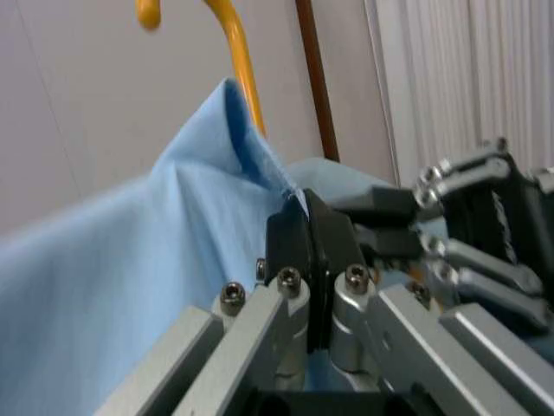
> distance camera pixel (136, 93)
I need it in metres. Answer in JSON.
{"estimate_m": 0.630}
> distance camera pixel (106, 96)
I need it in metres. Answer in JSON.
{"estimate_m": 0.597}
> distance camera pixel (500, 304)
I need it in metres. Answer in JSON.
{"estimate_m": 0.153}
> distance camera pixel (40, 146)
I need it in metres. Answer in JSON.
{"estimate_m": 0.530}
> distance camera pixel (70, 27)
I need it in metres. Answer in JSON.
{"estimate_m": 0.565}
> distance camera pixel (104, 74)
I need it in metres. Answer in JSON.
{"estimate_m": 0.598}
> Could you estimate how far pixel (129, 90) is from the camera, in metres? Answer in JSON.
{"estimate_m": 0.623}
